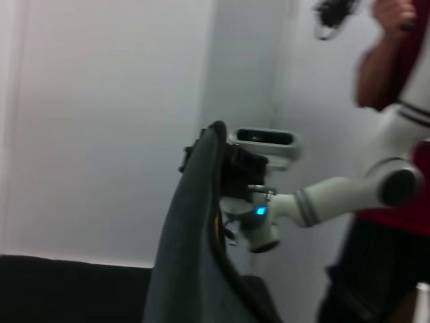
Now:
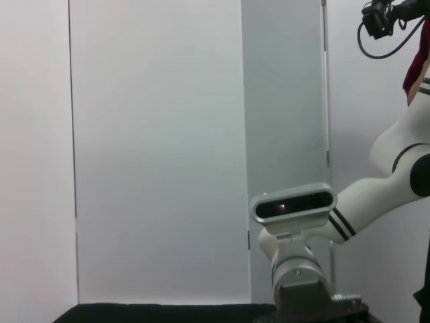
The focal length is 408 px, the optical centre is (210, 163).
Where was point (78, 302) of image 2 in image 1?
[0, 255]
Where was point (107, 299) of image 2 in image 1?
[32, 254]
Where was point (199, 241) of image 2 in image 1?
[136, 205]
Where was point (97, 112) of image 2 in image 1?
[37, 56]
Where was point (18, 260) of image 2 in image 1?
out of view
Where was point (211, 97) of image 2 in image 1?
[165, 59]
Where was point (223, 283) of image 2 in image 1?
[154, 248]
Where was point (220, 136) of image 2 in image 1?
[169, 103]
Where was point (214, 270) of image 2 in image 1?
[147, 235]
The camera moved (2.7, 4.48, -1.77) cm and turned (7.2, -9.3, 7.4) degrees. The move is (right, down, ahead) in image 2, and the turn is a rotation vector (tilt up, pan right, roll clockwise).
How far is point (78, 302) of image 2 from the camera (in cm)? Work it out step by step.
Same point in image 1: (0, 255)
Lens distortion: small
Without the rotation = (0, 255) rotated by (-7.2, 9.3, -7.4) degrees = (88, 325)
Parallax in y = 325 - 302 = 23 px
Pixels from centre = 325 - 163 = 162 px
Depth = (focal length * move down - pixels from centre * move ahead) / parallax = (408 * 4.48 - 162 * (-1.77)) / 23 = (1827.84 - (-286.74)) / 23 = 2114.58 / 23 = 91.9 cm
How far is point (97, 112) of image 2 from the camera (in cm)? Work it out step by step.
Same point in image 1: (37, 56)
Lens distortion: small
Without the rotation = (37, 56) rotated by (-7.2, 9.3, -7.4) degrees = (105, 131)
Parallax in y = 131 - 112 = 19 px
Pixels from centre = 131 - 163 = -32 px
Depth = (focal length * move down - pixels from centre * move ahead) / parallax = (408 * 4.48 - (-32) * (-1.77)) / 19 = (1827.84 - 56.64) / 19 = 1771.2 / 19 = 93.2 cm
